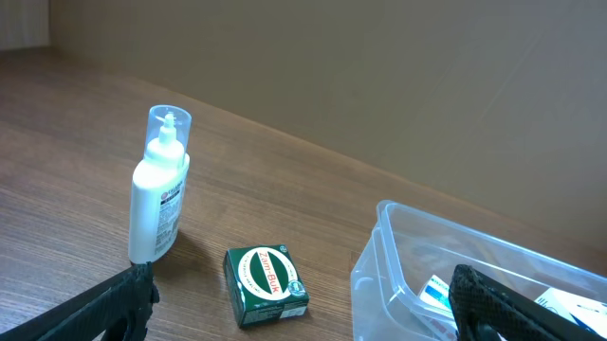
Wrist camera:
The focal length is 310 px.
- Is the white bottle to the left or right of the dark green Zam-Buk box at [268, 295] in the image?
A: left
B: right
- A
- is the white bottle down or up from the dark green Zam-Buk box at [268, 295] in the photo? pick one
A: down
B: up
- B
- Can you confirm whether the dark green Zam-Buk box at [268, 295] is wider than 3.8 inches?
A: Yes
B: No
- B
